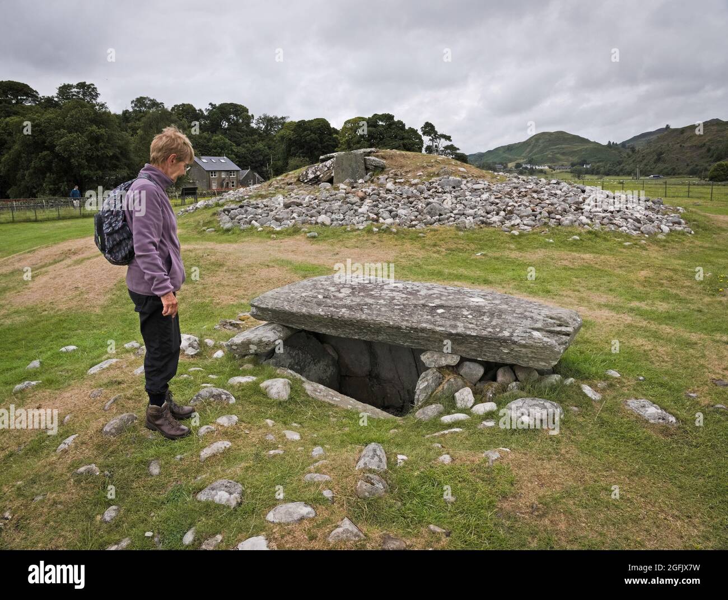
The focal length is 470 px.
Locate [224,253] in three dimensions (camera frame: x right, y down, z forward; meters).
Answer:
(-4.70, -1.57, 15.75)

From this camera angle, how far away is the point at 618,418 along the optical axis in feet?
17.6

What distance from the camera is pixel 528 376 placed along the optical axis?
604 centimetres

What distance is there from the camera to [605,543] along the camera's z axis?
11.4 ft

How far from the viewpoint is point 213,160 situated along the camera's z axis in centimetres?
7975

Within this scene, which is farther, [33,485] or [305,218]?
[305,218]

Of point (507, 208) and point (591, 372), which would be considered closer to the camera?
point (591, 372)

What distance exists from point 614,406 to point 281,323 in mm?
4630

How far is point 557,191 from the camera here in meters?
21.4

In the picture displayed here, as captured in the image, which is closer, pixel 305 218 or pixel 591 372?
pixel 591 372

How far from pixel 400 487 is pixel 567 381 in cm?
309

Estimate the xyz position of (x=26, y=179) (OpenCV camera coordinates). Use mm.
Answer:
(-32834, -11697, 45344)

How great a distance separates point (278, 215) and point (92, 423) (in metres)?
16.2

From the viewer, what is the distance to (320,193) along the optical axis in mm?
23703

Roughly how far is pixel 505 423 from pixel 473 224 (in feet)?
45.3

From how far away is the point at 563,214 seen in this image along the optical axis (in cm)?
1845

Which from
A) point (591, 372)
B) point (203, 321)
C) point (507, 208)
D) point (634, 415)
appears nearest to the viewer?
point (634, 415)

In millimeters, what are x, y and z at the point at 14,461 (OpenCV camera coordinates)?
(-3621, 1678, 4840)

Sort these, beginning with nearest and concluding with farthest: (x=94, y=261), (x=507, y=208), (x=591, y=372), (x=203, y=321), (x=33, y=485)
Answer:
(x=33, y=485) < (x=591, y=372) < (x=203, y=321) < (x=94, y=261) < (x=507, y=208)

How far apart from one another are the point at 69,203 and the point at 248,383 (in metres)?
34.9

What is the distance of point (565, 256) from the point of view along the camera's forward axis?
49.4 feet

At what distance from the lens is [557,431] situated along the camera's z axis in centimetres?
504
